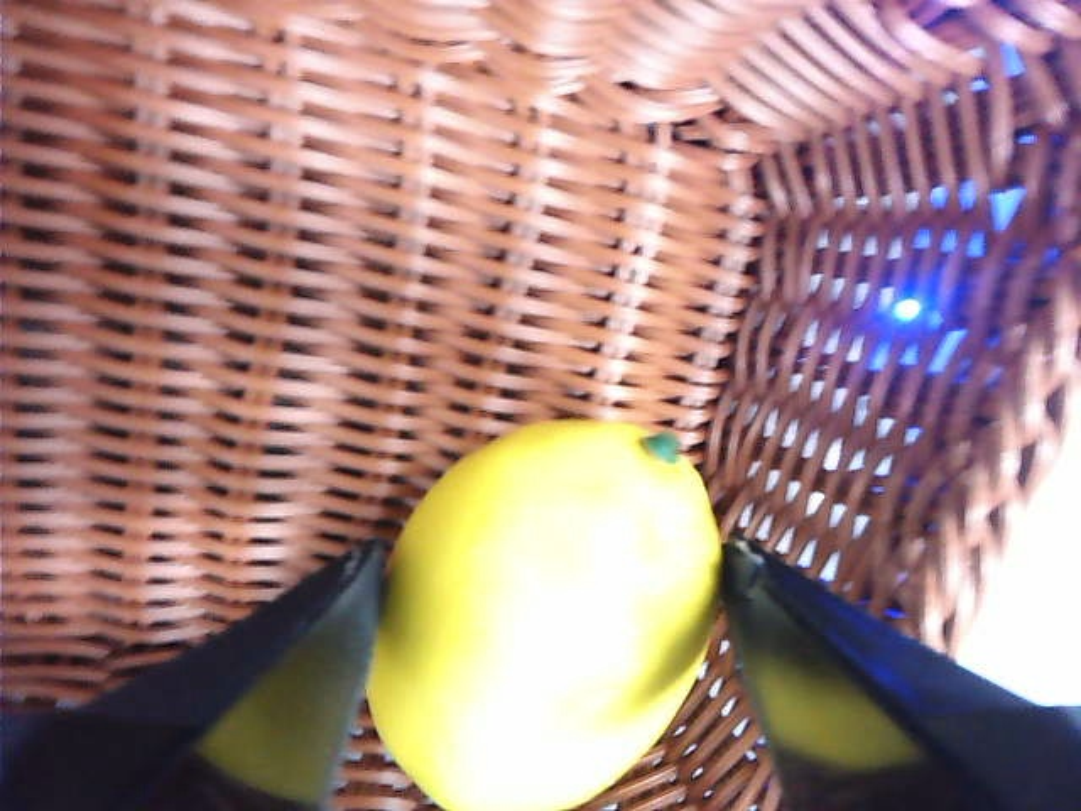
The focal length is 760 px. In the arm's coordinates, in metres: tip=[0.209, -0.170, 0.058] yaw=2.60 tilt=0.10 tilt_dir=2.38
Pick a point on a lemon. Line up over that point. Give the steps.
Lemon: pixel (543, 610)
Going straight down, the gripper lands at: (559, 590)
Error right in the picture: about -0.003 m
Error up in the picture: about 0.004 m
Picture right, in the arm's axes = (cos(yaw), sin(yaw)) = (cos(2.60), sin(2.60)) = (-0.857, 0.516)
Picture up, in the arm's axes = (-sin(yaw), cos(yaw)) = (-0.516, -0.857)
Move = error right * picture right + error up * picture up = -0.003 * (-0.857, 0.516) + 0.004 * (-0.516, -0.857) = (0.001, -0.005) m
Goal = tip + move = (0.209, -0.170) + (0.001, -0.005) = (0.210, -0.175) m
Distance to move = sqrt(0.001^2 + (-0.005)^2) = 0.005 m
Lined up before moving (within 0.02 m)? 0.005 < 0.02, so yes
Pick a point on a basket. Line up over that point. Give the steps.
Basket: pixel (255, 289)
Going straight down, the gripper lands at: (559, 590)
Error right in the picture: about -0.051 m
Error up in the picture: about 0.042 m
Picture right, in the arm's axes = (cos(yaw), sin(yaw)) = (cos(2.60), sin(2.60)) = (-0.857, 0.516)
Picture up, in the arm's axes = (-sin(yaw), cos(yaw)) = (-0.516, -0.857)
Move = error right * picture right + error up * picture up = -0.051 * (-0.857, 0.516) + 0.042 * (-0.516, -0.857) = (0.022, -0.062) m
Goal = tip + move = (0.209, -0.170) + (0.022, -0.062) = (0.231, -0.232) m
Distance to move = sqrt(0.022^2 + (-0.062)^2) = 0.066 m
Lined up before moving (within 0.02 m)? 0.066 >= 0.02, so no
